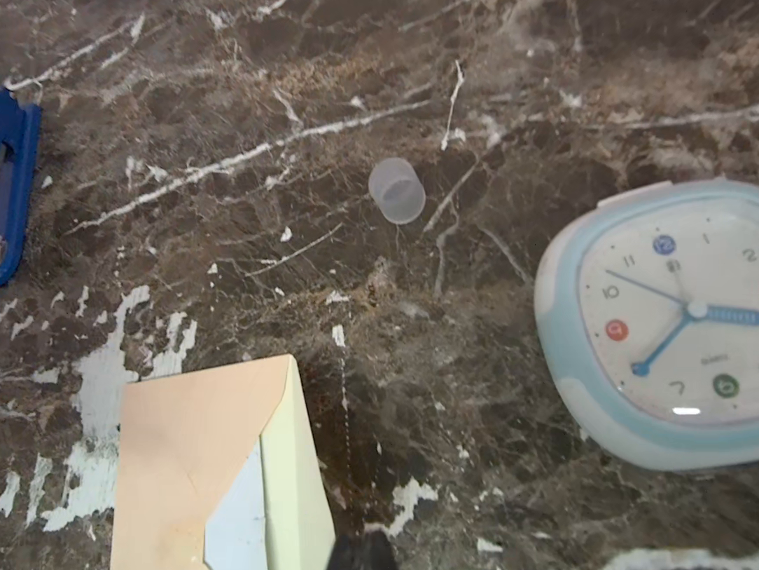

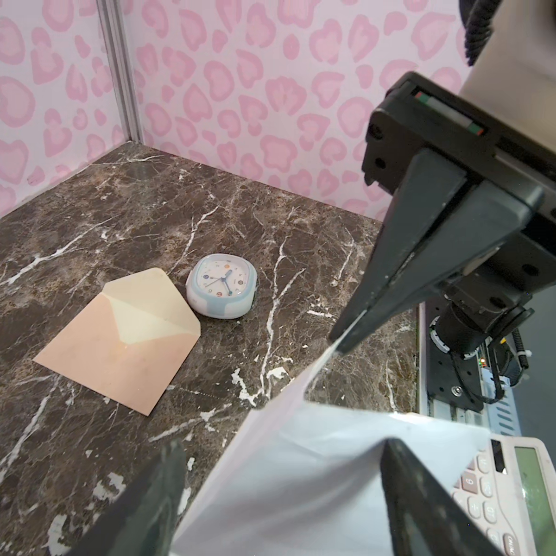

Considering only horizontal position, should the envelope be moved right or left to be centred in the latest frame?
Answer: right
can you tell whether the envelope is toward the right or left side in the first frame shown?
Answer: left
